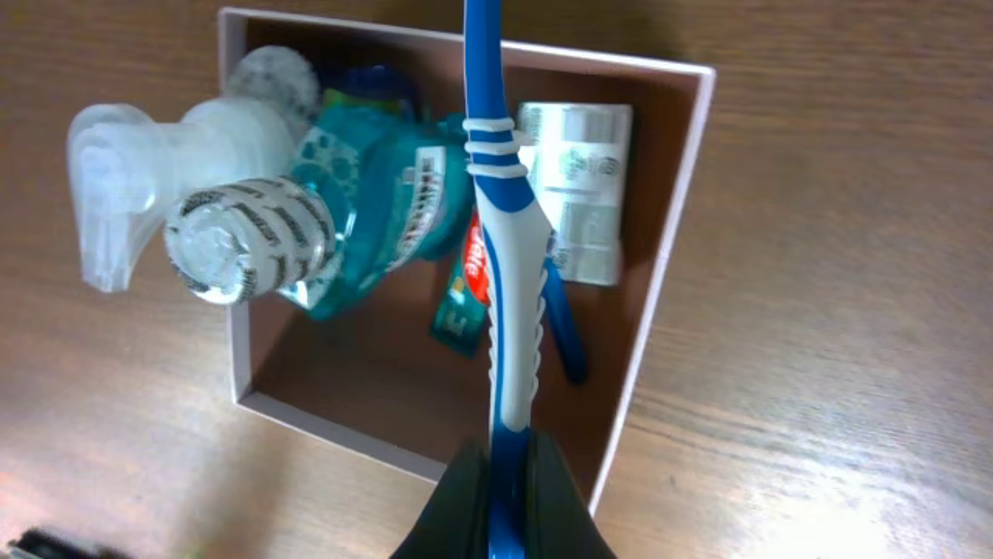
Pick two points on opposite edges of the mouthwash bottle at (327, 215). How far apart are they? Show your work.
Physical size ~ 5.3 cm
Edges: (296, 159), (368, 290)
Apparent size = sqrt((368 - 296)**2 + (290 - 159)**2) = 149 px
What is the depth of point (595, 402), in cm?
29.6
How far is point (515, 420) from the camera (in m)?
0.085
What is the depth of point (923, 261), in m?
0.229
